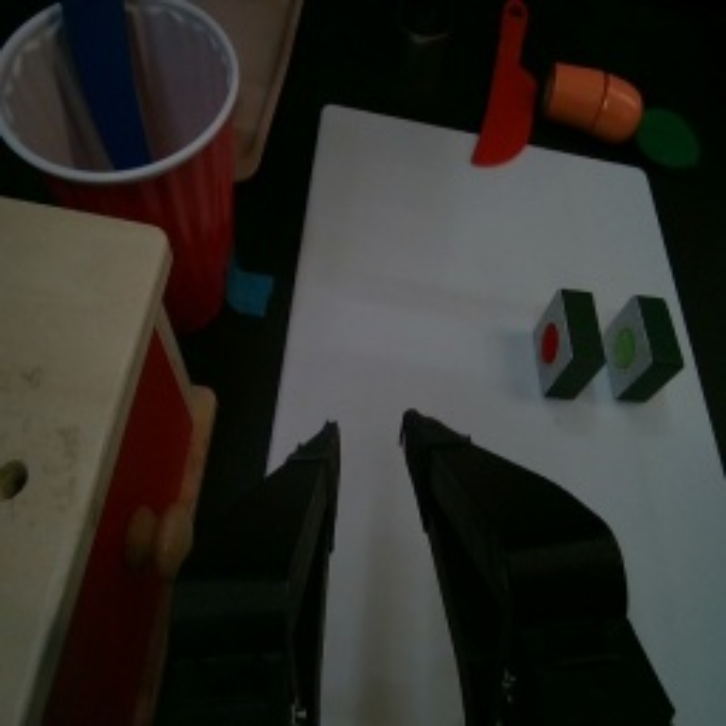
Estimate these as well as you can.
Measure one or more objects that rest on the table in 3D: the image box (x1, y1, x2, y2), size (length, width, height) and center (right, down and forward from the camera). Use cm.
green round object: [613, 326, 635, 369], [1.6, 0.4, 2.6], [15.1, -0.2, 25.7] cm

